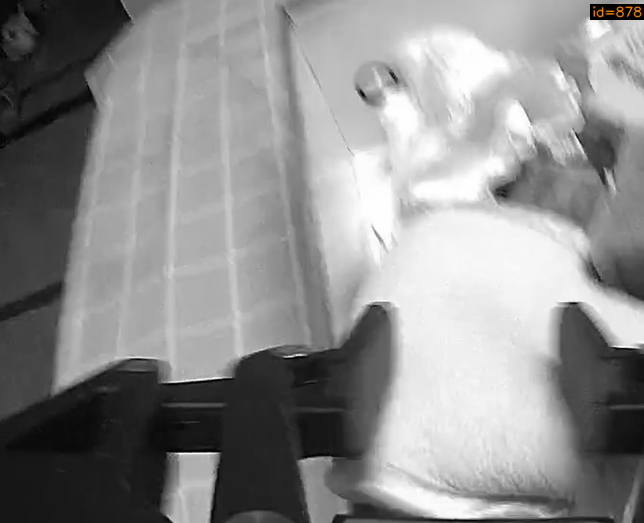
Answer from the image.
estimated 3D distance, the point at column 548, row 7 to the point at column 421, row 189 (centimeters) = 16.4
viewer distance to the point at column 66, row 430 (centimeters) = 9.1
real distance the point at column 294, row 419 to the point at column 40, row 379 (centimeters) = 162.2
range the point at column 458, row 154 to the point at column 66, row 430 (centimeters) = 21.5
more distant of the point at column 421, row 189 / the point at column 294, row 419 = point at column 421, row 189
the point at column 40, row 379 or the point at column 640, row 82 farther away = point at column 40, row 379
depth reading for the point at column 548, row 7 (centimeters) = 36.5
